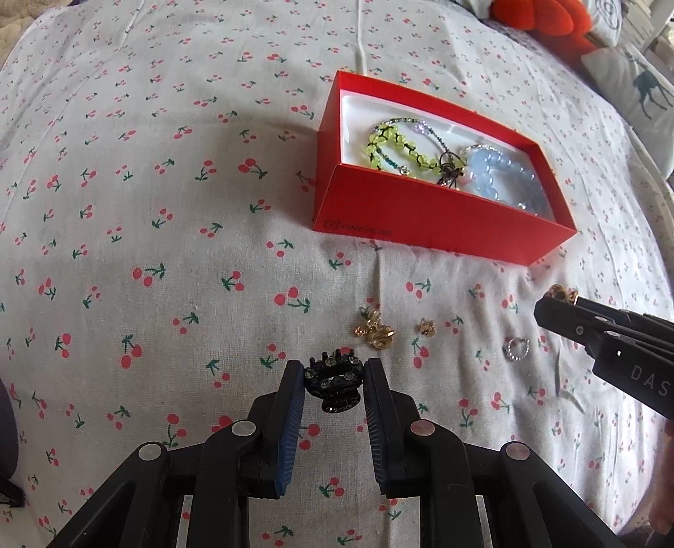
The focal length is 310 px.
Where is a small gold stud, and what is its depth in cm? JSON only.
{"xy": [378, 334], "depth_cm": 16.8}
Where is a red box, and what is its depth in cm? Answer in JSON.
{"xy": [363, 202], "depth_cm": 15.8}
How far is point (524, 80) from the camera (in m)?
0.346
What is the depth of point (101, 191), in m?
0.155
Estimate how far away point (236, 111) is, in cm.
20.1
